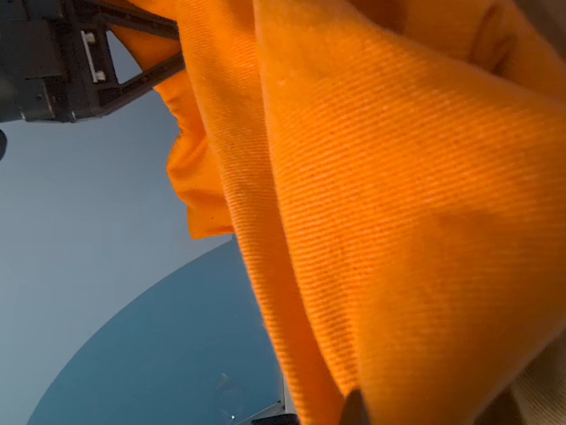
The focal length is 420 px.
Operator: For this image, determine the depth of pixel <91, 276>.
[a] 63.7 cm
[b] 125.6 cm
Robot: a
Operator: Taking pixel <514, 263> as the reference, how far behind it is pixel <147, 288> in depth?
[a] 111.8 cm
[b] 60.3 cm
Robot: b
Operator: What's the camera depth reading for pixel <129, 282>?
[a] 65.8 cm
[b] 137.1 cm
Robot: a
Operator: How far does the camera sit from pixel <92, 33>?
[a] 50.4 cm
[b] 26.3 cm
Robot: b
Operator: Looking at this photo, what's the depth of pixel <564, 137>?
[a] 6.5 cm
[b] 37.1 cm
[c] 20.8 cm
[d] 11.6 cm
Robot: a
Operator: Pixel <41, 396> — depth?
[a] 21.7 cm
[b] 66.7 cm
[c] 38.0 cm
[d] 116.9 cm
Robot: b
